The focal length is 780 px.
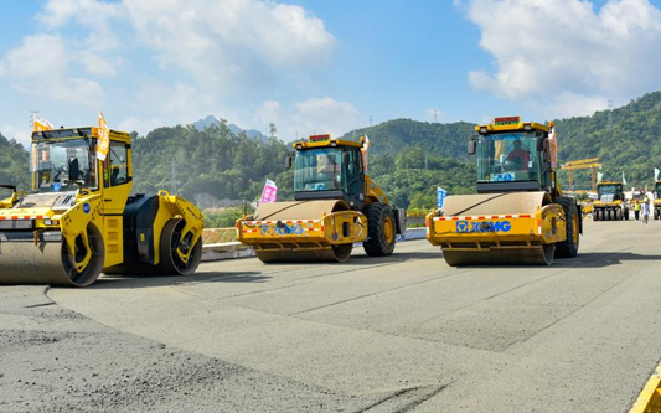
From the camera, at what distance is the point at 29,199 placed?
43.0 feet

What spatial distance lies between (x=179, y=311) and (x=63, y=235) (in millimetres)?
3421

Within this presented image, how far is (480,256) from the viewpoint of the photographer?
55.6 ft

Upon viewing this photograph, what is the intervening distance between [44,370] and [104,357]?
0.63 meters

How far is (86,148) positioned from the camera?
13.6 meters

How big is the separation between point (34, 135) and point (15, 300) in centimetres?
421

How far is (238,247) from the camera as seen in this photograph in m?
23.0

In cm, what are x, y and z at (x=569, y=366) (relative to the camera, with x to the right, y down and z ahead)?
(206, 137, 692)

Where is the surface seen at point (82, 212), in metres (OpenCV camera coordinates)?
(-4.15, 0.11, 12.75)

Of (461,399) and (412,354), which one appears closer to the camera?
(461,399)

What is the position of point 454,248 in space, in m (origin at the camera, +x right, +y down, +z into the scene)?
(2.66, 0.90, 16.97)

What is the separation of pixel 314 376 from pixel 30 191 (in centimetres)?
928

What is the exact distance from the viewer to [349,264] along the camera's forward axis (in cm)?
1860

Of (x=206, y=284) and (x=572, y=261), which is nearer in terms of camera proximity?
(x=206, y=284)

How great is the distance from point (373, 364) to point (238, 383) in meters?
1.35

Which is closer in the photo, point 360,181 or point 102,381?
point 102,381

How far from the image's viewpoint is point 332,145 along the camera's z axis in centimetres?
2048

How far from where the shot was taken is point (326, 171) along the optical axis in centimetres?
2042

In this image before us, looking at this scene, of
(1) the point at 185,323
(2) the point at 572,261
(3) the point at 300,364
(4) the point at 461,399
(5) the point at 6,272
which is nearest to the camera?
(4) the point at 461,399

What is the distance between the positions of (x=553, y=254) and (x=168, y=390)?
1398 cm

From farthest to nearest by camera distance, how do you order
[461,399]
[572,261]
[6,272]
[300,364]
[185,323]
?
[572,261] → [6,272] → [185,323] → [300,364] → [461,399]

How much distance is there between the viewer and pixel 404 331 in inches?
337

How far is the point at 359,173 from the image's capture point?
2109 centimetres
